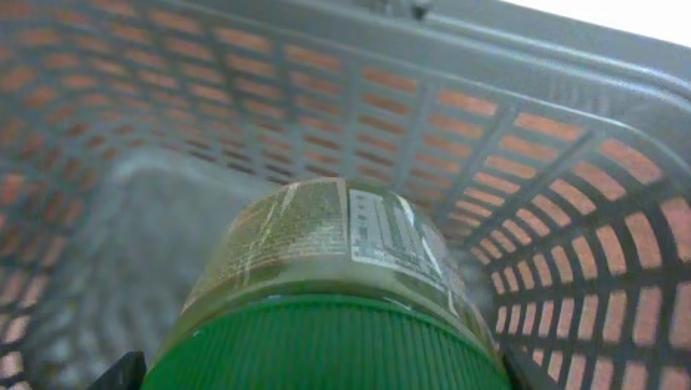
**Question:** What is the depth value of the surface at (259, 356)?
a. 0.035 m
b. 0.011 m
c. 0.020 m
d. 0.062 m
**Answer:** d

**Question:** Could you tell me how far apart the surface at (83, 45) and the surface at (3, 90) really are?
a. 0.101 m
b. 0.067 m
**Answer:** b

**Question:** The surface at (502, 117) and the surface at (3, 90): which of them is farther from the lens?
a. the surface at (502, 117)
b. the surface at (3, 90)
**Answer:** b

**Question:** Which is farther from the spot the photo was taken from, the surface at (335, 241) or the surface at (476, 53)?
a. the surface at (476, 53)
b. the surface at (335, 241)
**Answer:** a

**Question:** am i right that the surface at (83, 45) is further from camera than the surface at (485, 50)
a. No
b. Yes
**Answer:** b

**Question:** Please give distance of the surface at (476, 53) from the surface at (259, 356).
a. 0.047 m
b. 0.026 m
c. 0.086 m
d. 0.158 m
**Answer:** d

**Question:** How far apart, point to point, are the surface at (335, 241) and the surface at (485, 50)?
a. 0.059 m
b. 0.130 m
c. 0.193 m
d. 0.087 m
**Answer:** b

